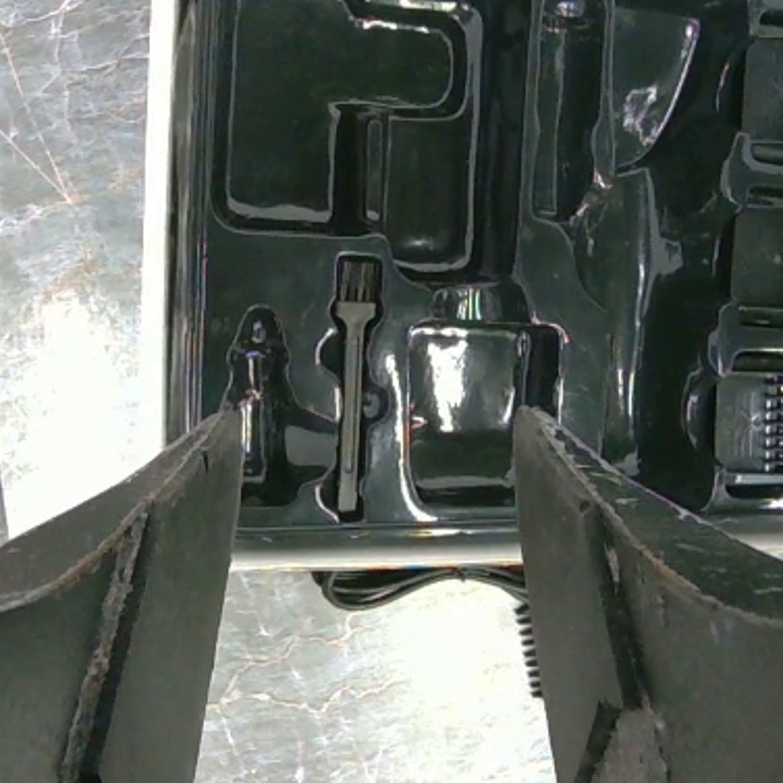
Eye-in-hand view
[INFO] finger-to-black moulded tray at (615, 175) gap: 16.4 centimeters
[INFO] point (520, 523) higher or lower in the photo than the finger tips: lower
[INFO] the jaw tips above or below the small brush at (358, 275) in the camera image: below
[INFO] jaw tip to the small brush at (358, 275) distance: 11.1 centimeters
